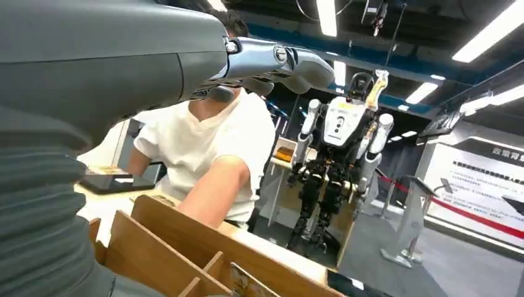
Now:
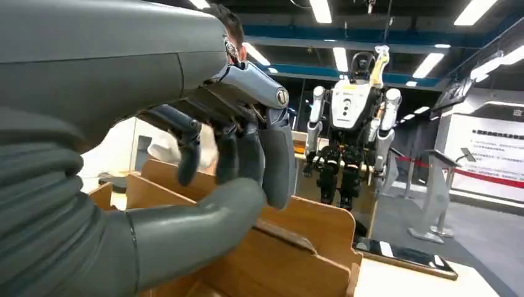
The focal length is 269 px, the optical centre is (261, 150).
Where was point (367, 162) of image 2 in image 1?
[351, 180]
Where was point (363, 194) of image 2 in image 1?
[342, 212]
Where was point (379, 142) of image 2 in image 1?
[366, 163]
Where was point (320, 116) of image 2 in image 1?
[312, 128]
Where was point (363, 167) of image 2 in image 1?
[347, 185]
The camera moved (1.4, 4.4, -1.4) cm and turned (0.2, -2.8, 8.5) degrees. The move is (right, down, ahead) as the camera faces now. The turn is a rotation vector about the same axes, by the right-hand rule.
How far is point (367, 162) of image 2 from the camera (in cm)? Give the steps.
Match in image 1: (351, 180)
Lens distortion: small
With the camera's turn undone = (351, 180) rotated by (-0.2, 2.8, -8.5) degrees = (369, 167)
Shift in y = 167 - 162 = 5 px, too small to triangulate
Depth by eye: about 208.6 cm
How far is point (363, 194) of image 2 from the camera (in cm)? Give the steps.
Match in image 1: (342, 212)
Lens distortion: small
With the camera's turn undone = (342, 212) rotated by (-0.2, 2.8, -8.5) degrees = (365, 200)
Shift in y = 200 - 194 = 6 px, too small to triangulate
Depth by eye: about 234.5 cm
